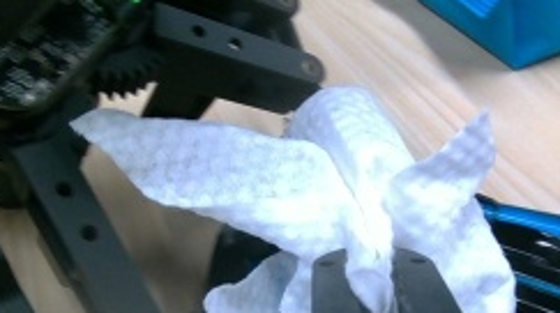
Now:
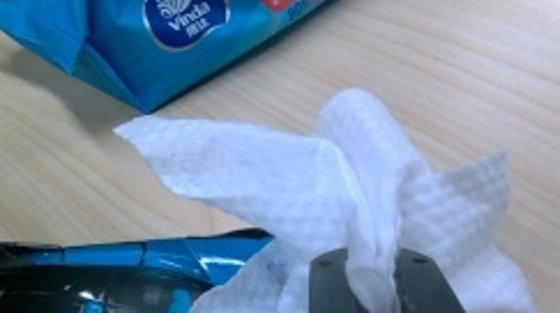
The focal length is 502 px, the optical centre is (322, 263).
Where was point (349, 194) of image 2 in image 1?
moved
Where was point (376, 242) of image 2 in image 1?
moved
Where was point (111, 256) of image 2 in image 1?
[557, 229]
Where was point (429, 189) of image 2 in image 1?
moved
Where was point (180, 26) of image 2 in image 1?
out of view
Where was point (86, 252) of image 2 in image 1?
[525, 216]
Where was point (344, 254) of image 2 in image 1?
moved
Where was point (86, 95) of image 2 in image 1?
[444, 33]
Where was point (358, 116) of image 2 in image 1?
moved
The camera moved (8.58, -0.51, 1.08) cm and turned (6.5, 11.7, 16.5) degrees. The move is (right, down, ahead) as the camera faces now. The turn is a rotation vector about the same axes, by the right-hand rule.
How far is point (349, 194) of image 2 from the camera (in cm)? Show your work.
Same point in image 1: it moved, so can't triangulate
Depth ≈ 9.5 cm
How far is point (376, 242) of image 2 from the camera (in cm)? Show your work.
Same point in image 1: it moved, so can't triangulate
Depth ≈ 9.2 cm
